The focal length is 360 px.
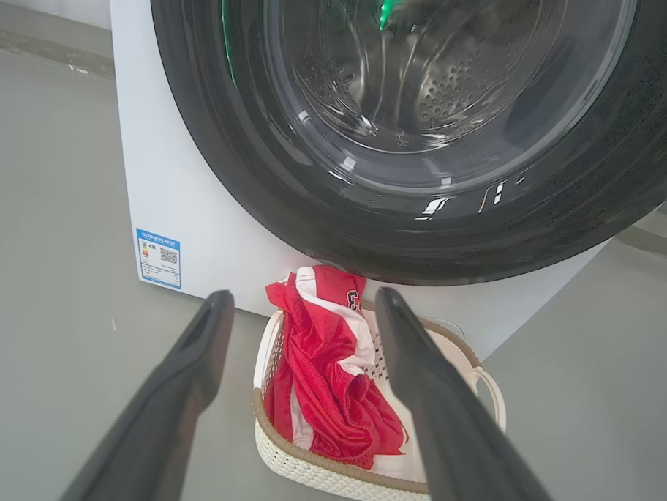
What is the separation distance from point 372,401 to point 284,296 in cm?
21.8

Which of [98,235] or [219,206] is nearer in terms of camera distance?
[219,206]

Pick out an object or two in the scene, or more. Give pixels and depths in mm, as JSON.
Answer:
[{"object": "clothes", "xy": [325, 381], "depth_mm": 463}]

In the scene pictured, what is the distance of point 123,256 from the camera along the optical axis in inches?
26.42

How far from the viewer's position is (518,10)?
0.333 m

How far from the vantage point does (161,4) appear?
31.7cm

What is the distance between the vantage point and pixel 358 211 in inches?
16.72

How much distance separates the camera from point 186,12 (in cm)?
31.8

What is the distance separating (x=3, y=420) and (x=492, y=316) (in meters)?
0.715

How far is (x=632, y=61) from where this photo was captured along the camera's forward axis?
0.316 metres

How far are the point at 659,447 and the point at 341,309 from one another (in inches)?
29.19

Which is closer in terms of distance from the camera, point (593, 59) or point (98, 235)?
point (593, 59)

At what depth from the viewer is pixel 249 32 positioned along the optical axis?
1.146 ft

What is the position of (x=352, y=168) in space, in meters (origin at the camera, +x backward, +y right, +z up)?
(-0.441, 0.024, 0.099)

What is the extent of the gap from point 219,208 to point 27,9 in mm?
1542

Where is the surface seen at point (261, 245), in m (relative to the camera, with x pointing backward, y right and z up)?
(-0.523, -0.106, 0.006)

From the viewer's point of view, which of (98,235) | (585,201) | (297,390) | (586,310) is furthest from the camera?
(586,310)

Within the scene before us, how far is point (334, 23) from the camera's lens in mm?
370
